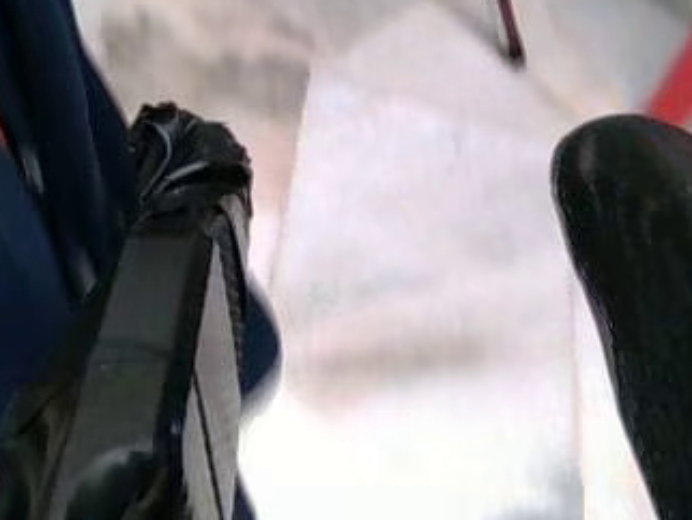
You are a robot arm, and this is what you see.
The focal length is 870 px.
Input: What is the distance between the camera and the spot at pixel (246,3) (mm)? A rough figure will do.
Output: 1168 millimetres.
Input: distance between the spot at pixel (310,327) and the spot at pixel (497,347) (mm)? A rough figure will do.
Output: 191 millimetres.
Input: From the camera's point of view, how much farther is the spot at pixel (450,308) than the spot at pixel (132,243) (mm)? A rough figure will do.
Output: 861 millimetres.
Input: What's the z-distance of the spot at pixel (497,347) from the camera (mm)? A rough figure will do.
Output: 917 millimetres.
